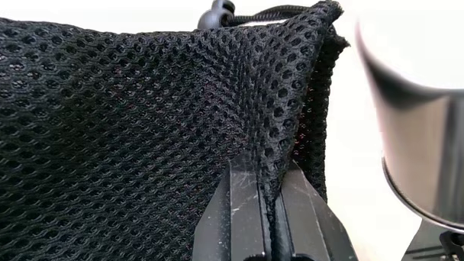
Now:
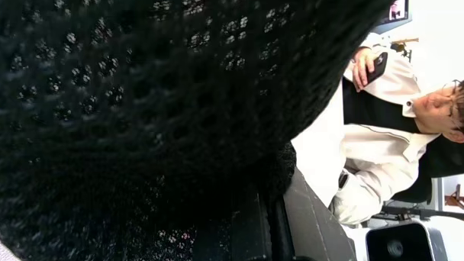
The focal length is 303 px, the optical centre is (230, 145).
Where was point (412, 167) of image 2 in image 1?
out of view
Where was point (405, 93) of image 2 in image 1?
out of view
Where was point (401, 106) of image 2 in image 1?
out of view
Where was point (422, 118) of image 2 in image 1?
out of view
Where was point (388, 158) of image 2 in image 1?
out of view
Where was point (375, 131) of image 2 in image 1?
out of view
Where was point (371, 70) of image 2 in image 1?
out of view
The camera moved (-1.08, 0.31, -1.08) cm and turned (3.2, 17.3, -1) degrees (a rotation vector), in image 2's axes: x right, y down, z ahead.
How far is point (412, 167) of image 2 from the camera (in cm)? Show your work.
Match in image 1: out of view, so can't triangulate
Depth ≈ 94.2 cm
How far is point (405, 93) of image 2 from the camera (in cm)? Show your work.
Match in image 1: out of view, so can't triangulate
Depth ≈ 99.9 cm
